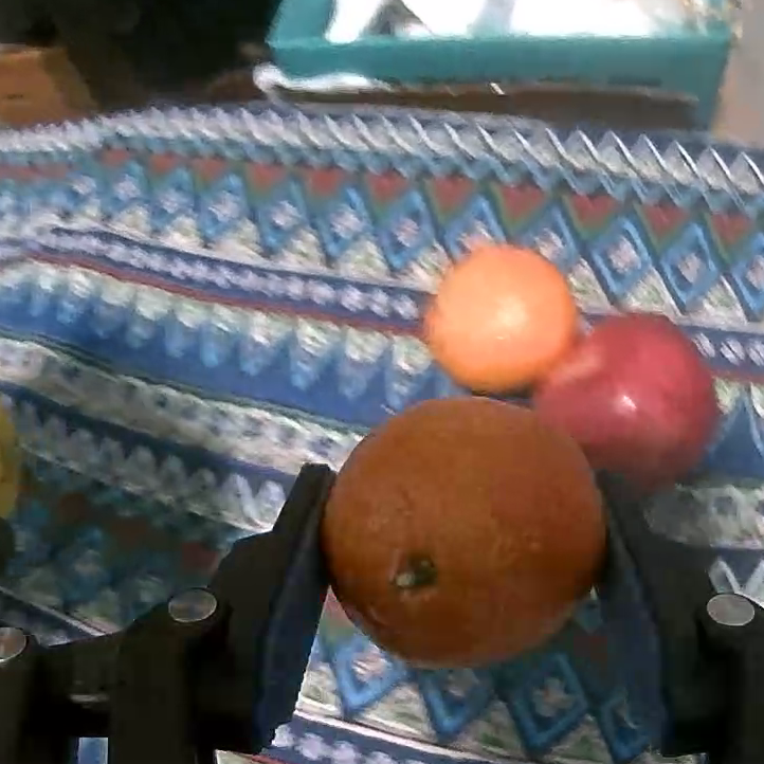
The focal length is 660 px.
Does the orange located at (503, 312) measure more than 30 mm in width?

yes

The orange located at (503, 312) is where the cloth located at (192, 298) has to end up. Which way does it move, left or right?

right

